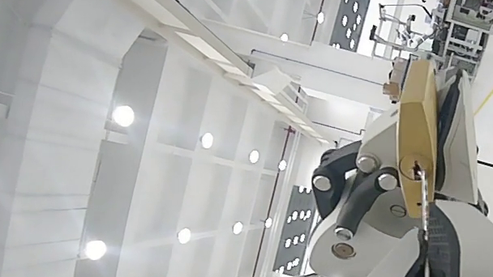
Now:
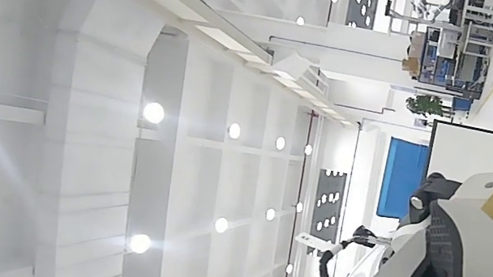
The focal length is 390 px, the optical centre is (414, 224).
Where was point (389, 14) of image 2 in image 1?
[373, 38]
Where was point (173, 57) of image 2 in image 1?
[151, 62]
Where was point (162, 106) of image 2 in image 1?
[133, 110]
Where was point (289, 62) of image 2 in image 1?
[269, 77]
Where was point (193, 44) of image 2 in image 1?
[172, 51]
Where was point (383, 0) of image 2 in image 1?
[368, 25]
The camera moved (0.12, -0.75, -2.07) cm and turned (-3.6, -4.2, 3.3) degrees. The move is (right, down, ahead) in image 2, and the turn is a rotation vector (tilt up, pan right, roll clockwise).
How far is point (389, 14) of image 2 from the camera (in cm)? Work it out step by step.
In image 1: (373, 38)
Lens distortion: small
Corrected for the turn = (373, 38) rotated by (3.6, 4.2, -3.3) degrees = (389, 10)
Disparity in y = 10 − 14 = -4 px, too small to triangulate
Depth by eye ≈ 660.8 cm
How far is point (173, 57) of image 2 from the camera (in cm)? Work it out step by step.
In image 1: (151, 62)
Lens distortion: too large to triangulate
Depth by eye ≈ 454.2 cm
